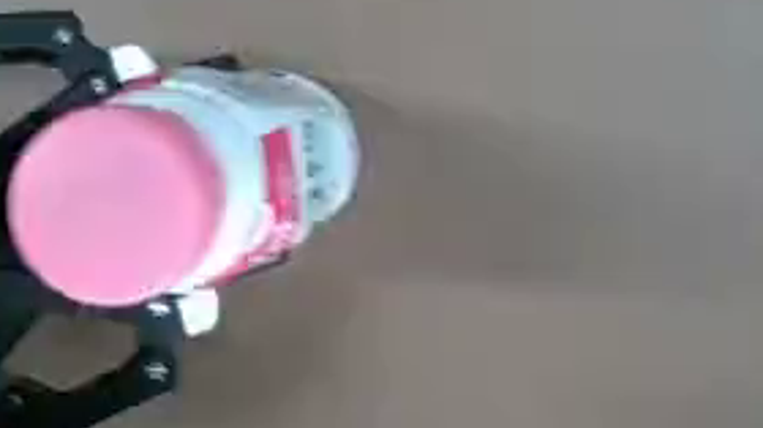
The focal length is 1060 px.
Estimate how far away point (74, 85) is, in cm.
32.7
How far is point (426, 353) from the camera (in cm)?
40.4
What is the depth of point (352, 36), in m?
0.399
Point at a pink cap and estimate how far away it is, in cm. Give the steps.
Pixel: (115, 189)
Endpoints: (9, 207), (224, 207)
Apparent span = 224 − 9 = 215 px
True span ≈ 4.2 cm
Depth = focal length × true span ÷ apparent span = 1060 × 4.2 ÷ 215 = 20.7 cm
